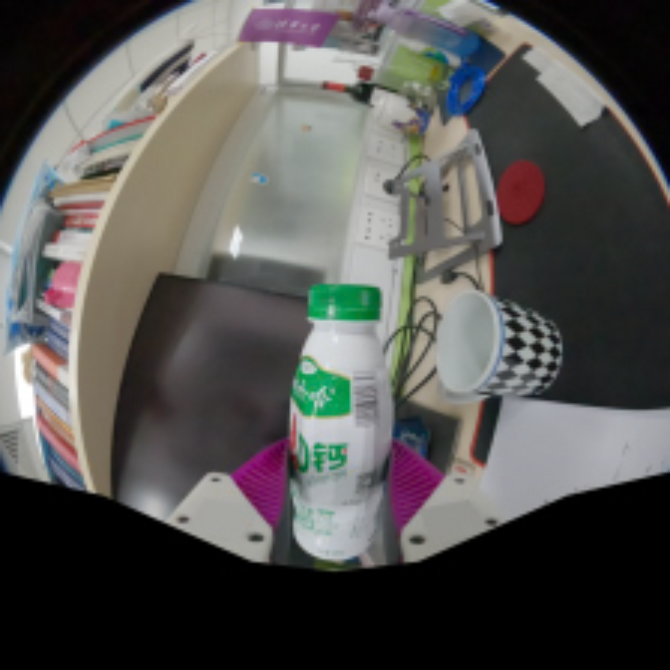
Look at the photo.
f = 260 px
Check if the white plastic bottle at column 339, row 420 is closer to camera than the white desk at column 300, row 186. Yep.
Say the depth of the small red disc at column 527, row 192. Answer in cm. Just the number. 18.8
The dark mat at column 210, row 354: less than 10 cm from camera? Nope.
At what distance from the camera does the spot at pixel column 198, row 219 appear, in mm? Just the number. 425
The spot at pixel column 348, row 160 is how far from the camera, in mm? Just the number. 502
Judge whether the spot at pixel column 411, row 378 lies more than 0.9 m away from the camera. Nope.
